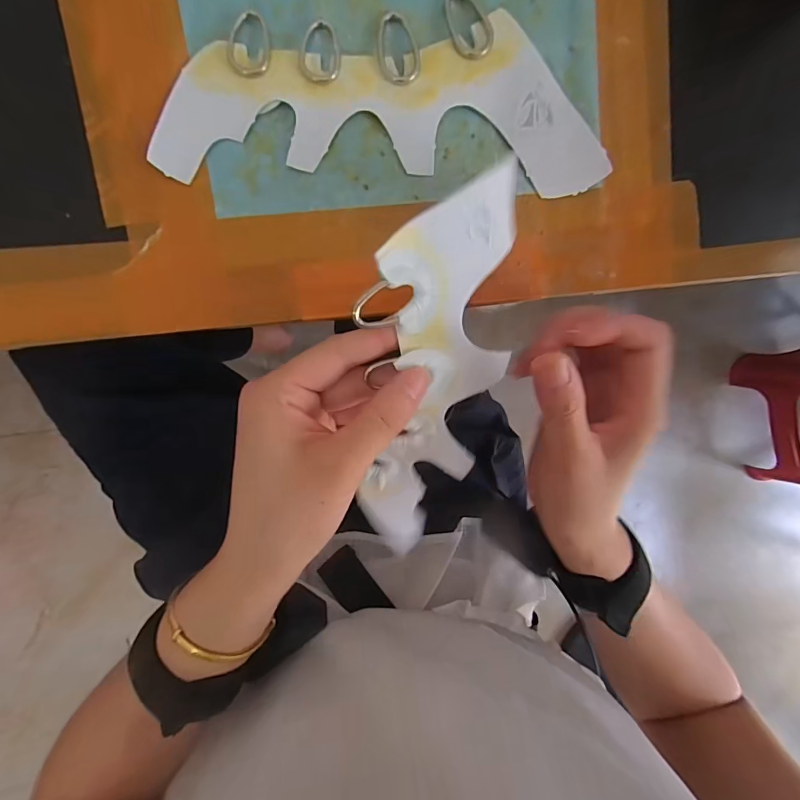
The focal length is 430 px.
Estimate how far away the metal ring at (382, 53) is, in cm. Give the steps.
Opposite edges: (387, 12), (407, 85)
Actual size ≈ 3.7 cm
Apparent size = √((407 − 387)² + (85 − 12)²) = 76 px
Distance = focal length × actual size / apparent size = 430 × 3.7 / 76 = 20.9 cm
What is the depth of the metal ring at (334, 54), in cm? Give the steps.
Opposite edges: (320, 19), (319, 84)
Actual size ≈ 3.1 cm
Apparent size = √((320 − 319)² + (84 − 19)²) = 65 px
Distance = focal length × actual size / apparent size = 430 × 3.1 / 65 = 20.5 cm
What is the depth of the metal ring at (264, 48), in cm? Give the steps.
Opposite edges: (254, 11), (243, 76)
Actual size ≈ 3.1 cm
Apparent size = √((254 − 243)² + (76 − 11)²) = 66 px
Distance = focal length × actual size / apparent size = 430 × 3.1 / 66 = 20.2 cm
